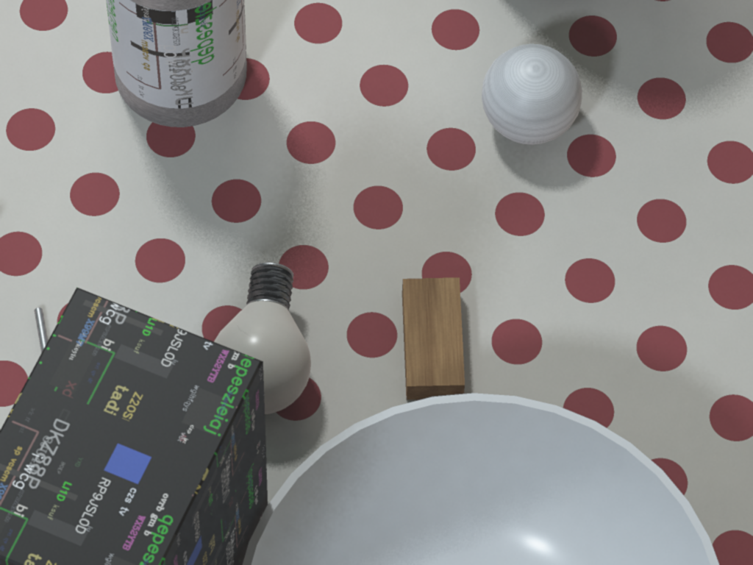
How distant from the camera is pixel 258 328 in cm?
112.0

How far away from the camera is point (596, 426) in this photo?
1083 millimetres

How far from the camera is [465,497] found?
1111 millimetres

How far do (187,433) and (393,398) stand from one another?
205mm

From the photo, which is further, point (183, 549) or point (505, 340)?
point (505, 340)

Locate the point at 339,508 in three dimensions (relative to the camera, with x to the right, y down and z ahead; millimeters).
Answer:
(-14, 82, 1094)

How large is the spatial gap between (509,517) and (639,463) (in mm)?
61

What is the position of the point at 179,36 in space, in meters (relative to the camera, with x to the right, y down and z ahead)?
(-0.075, -0.094, 1.141)

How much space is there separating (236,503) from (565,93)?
24.8cm

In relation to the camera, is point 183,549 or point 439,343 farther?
point 439,343

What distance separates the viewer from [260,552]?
1063 mm

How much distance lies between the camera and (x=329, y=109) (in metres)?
1.21

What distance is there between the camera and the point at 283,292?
1.14 meters

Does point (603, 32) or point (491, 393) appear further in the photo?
point (603, 32)

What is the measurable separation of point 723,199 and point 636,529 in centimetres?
16.4

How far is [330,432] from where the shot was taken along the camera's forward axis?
114.3 centimetres

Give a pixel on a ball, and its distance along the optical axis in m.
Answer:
[532,94], 1.169 m

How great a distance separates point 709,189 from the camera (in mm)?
1194
